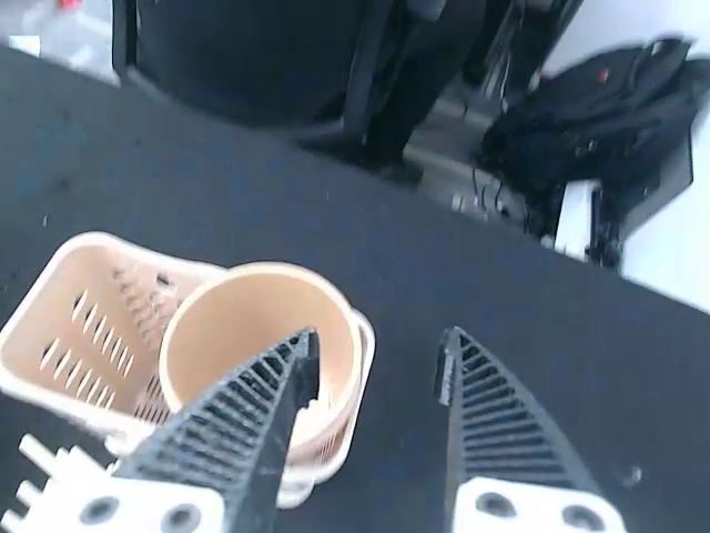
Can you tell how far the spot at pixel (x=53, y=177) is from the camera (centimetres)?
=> 41.6
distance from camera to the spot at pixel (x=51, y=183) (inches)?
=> 16.3
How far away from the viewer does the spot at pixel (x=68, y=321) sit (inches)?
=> 9.2
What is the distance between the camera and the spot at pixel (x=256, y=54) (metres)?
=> 0.636
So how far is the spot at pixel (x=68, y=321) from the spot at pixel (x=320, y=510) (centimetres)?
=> 20.0
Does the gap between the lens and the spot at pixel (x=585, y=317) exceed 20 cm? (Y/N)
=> Y
